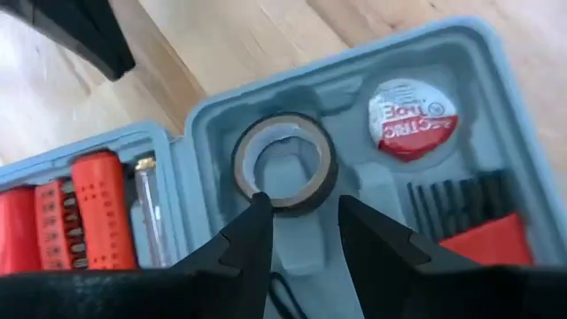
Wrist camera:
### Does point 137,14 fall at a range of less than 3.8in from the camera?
no

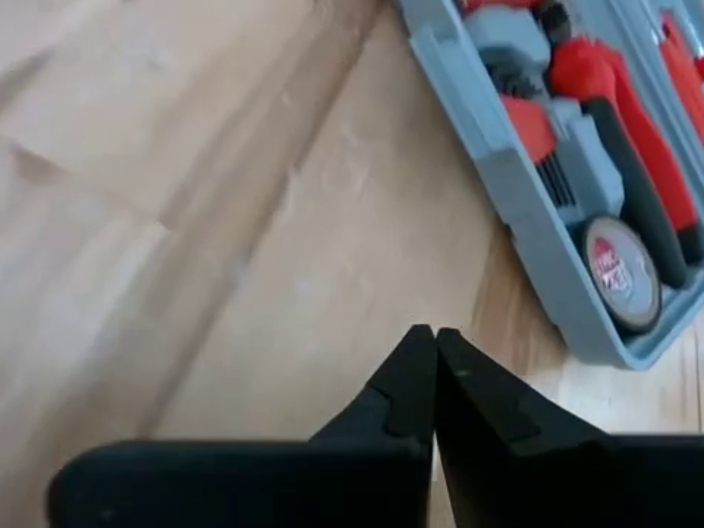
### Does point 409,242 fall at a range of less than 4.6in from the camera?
no

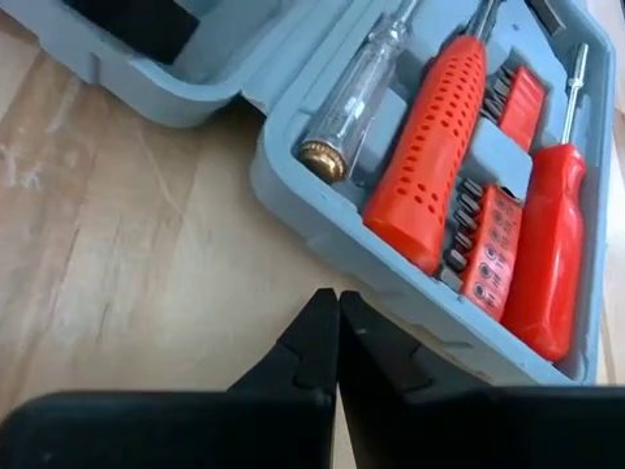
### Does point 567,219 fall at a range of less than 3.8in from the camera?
no

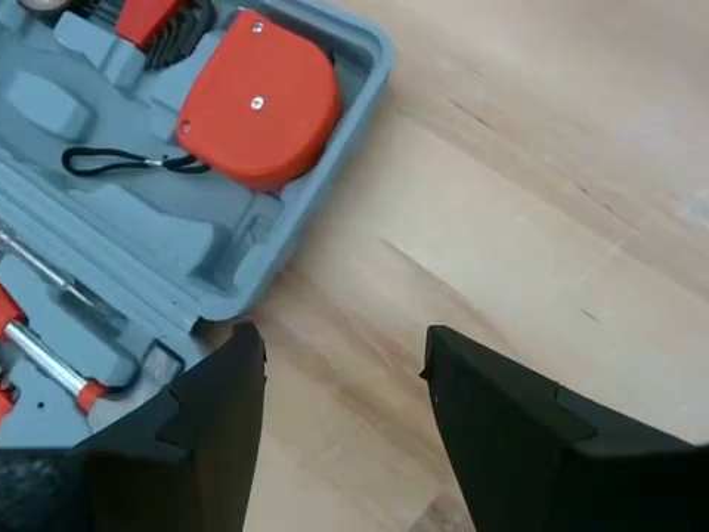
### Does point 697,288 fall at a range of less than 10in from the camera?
yes

